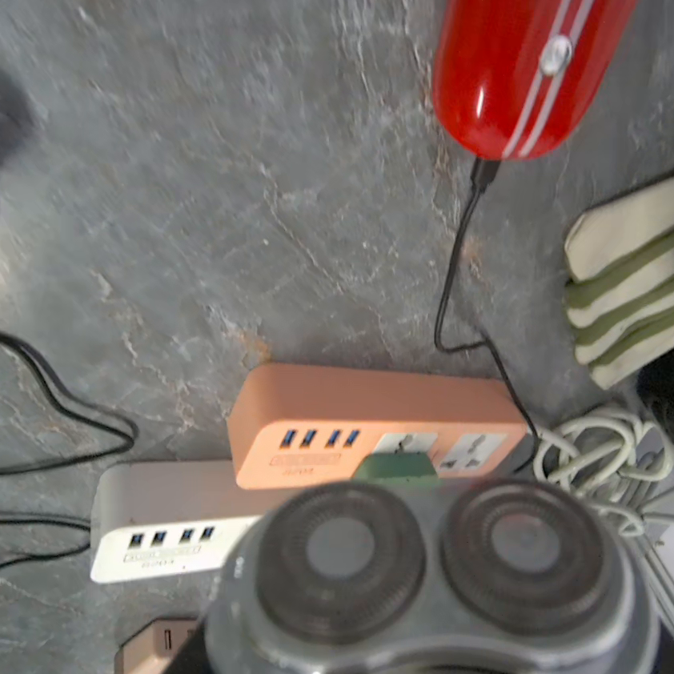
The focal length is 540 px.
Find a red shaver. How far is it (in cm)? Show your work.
Position in the image: (532, 55)
Opposite edges: (448, 4), (616, 49)
Apparent size = sqrt((616 - 448)**2 + (49 - 4)**2) = 174 px
Real size ~ 5.1 cm
Distance = focal length * real size / apparent size = 540 * 5.1 / 174 = 15.8 cm
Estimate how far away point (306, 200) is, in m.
0.195
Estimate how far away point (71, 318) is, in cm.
19.2
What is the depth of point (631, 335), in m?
0.327
